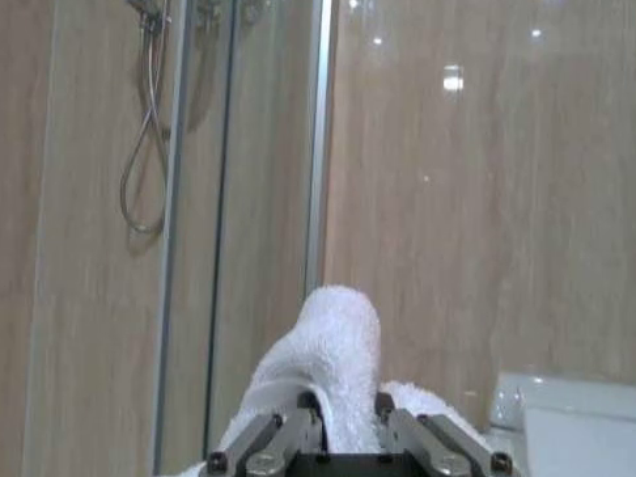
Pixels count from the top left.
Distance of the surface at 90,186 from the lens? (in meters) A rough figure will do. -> Maybe 1.21 meters.
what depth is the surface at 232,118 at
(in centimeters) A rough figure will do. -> I'd say 64 centimeters.
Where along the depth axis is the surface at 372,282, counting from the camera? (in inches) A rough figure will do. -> Around 38 inches.
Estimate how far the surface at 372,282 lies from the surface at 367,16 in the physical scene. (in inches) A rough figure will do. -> Best guess: 18 inches.
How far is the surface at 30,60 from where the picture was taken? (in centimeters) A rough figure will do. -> Maybe 124 centimeters.
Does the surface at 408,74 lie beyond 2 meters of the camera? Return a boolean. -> false
